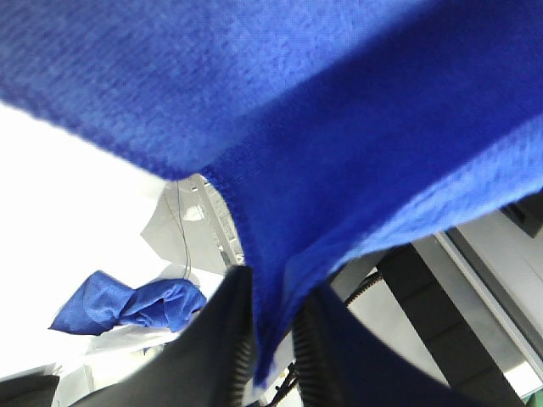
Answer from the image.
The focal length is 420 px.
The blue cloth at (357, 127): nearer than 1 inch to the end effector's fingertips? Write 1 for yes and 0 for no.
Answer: 0
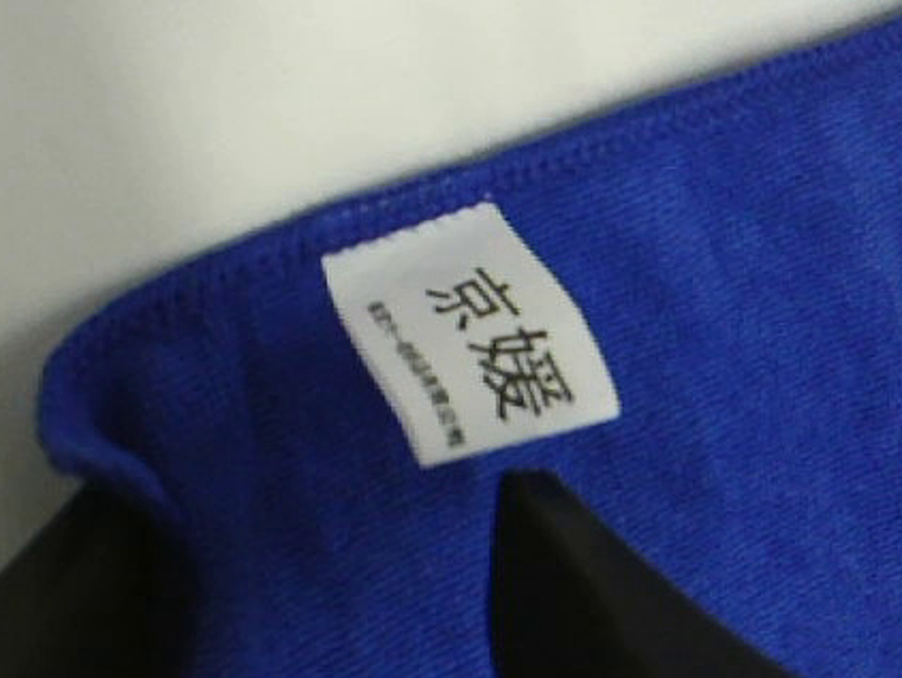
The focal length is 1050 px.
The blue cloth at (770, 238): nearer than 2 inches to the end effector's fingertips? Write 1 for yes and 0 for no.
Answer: 0
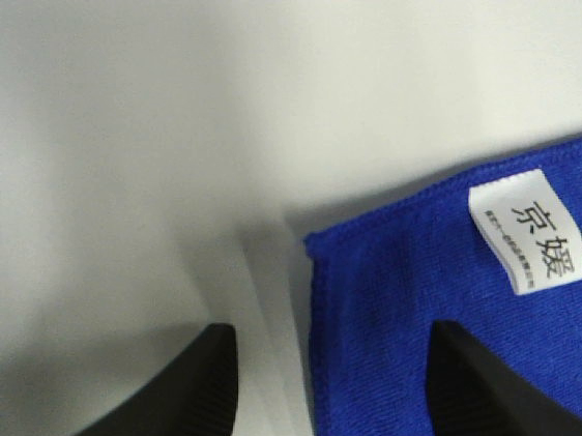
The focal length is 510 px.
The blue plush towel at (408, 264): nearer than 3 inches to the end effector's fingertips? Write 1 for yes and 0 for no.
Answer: 1
